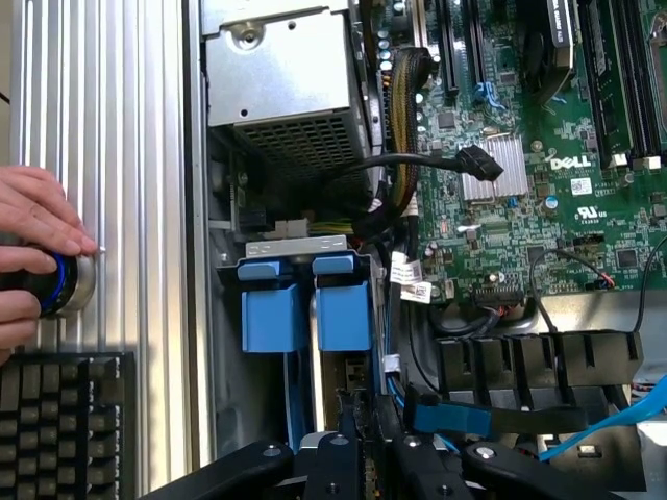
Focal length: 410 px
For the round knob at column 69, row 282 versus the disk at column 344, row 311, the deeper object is the round knob.
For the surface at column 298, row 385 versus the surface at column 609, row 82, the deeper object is the surface at column 609, row 82.
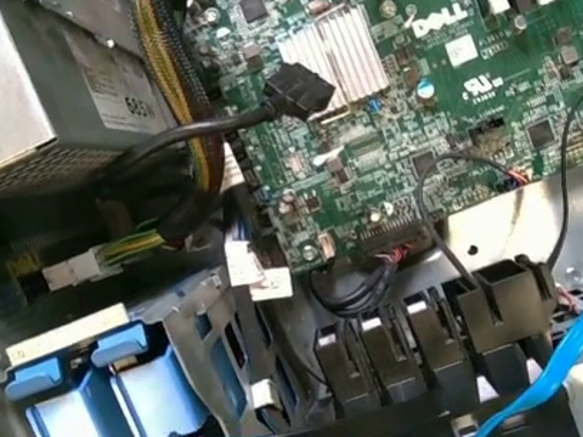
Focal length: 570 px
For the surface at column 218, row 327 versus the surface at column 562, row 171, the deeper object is the surface at column 562, row 171.
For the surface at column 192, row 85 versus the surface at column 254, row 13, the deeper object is the surface at column 254, row 13.
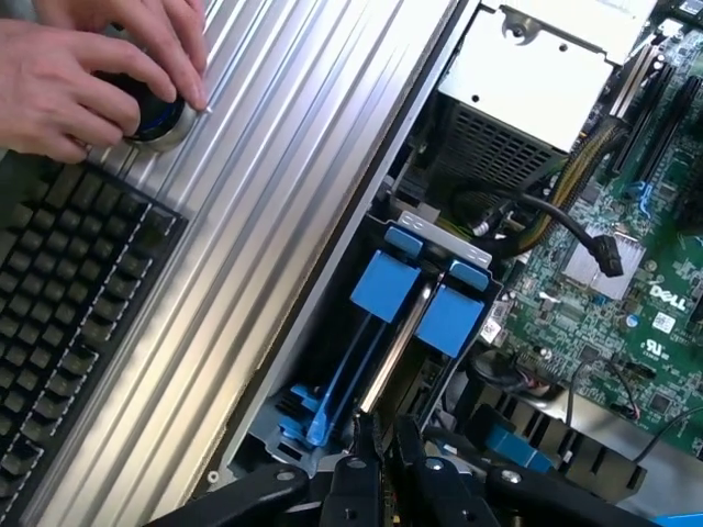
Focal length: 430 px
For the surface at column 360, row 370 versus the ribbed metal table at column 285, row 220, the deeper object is the ribbed metal table at column 285, row 220.
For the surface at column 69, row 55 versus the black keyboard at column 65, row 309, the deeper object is the black keyboard at column 65, row 309.
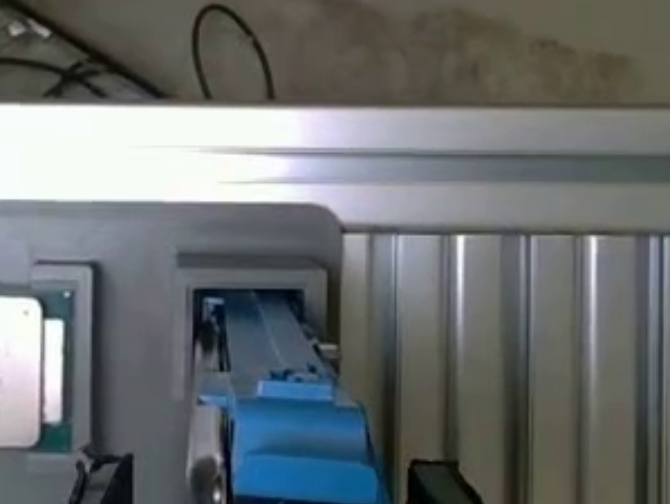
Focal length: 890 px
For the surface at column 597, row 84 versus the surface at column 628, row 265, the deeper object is the surface at column 597, row 84.
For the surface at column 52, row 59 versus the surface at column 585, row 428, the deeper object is the surface at column 52, row 59.
